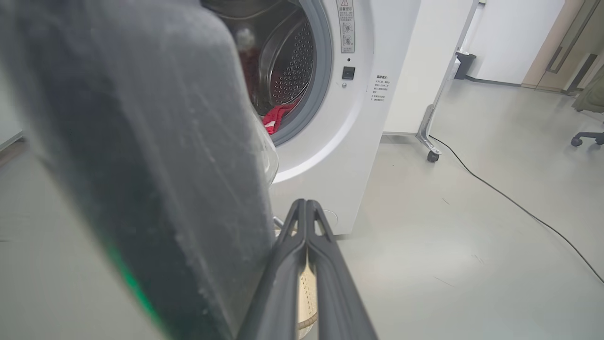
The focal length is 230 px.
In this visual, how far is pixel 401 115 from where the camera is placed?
43.40 inches

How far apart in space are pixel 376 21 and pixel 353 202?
0.378m

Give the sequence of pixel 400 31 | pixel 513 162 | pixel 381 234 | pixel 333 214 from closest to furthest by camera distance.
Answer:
pixel 400 31
pixel 333 214
pixel 381 234
pixel 513 162

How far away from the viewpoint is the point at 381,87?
40.0cm

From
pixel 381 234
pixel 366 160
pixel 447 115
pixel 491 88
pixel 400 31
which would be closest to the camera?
pixel 400 31

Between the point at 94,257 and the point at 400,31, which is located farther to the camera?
the point at 94,257

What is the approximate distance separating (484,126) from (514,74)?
1.910m

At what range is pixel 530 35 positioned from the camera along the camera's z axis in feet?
8.017

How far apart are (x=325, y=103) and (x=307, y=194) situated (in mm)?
210

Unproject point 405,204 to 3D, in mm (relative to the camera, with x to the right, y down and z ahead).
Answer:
(367, 82, 836)

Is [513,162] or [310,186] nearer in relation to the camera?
[310,186]

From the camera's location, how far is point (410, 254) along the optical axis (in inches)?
26.10

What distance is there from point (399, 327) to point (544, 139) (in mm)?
1872

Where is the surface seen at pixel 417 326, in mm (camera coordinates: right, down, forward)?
(253, 323, 507)

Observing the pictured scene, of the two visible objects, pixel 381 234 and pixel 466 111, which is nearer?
pixel 381 234

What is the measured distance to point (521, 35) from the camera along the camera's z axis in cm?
243.2

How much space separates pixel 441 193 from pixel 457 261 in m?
0.328

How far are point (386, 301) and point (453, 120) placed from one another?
1.524m

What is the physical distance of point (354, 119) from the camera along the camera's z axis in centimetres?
43.0

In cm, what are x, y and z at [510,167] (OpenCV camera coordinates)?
(105.2, -7.3, 114.8)

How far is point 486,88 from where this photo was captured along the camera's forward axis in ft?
8.537

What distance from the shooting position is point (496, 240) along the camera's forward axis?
2.424 feet

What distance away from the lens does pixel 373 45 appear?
356mm
